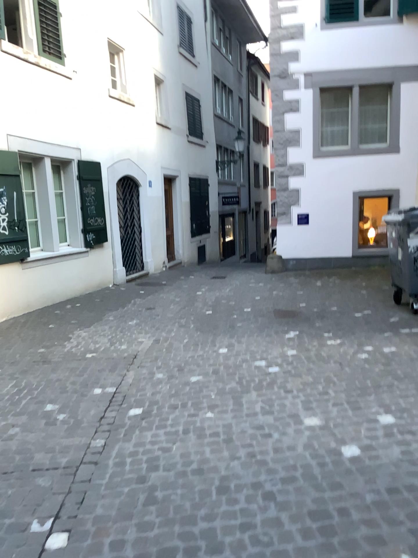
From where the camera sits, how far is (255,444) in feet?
9.18

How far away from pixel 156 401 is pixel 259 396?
2.68 feet

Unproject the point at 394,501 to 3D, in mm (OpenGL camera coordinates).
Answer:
(857, -1051, -2127)

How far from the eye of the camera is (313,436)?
9.27 ft

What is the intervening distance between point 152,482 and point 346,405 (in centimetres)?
144

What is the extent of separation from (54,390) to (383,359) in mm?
2882

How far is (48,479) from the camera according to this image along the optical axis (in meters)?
2.64

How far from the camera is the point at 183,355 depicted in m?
4.82

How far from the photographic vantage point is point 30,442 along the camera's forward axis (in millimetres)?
3123

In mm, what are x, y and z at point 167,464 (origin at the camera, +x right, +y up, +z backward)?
(-236, -1118, -2699)

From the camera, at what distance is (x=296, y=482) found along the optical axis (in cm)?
236

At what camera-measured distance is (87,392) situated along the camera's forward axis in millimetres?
3986

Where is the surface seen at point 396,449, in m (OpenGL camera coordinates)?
(1.04, -0.98, -2.56)

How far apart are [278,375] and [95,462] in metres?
1.74

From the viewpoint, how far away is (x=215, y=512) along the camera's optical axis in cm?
219

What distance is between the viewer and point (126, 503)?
2.35 metres
